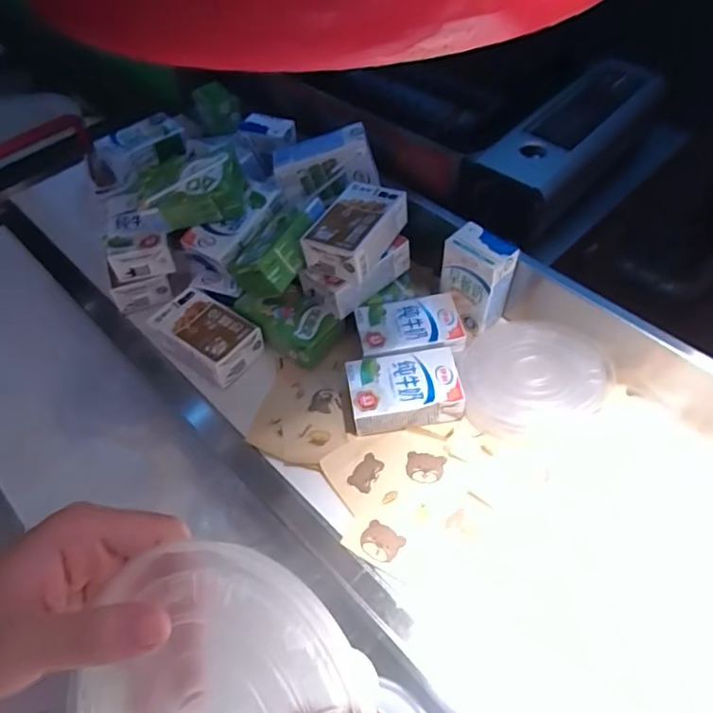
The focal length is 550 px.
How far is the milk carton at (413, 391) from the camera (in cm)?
54.4
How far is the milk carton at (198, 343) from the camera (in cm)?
59.5
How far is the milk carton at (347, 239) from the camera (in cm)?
56.8
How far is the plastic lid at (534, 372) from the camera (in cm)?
53.6
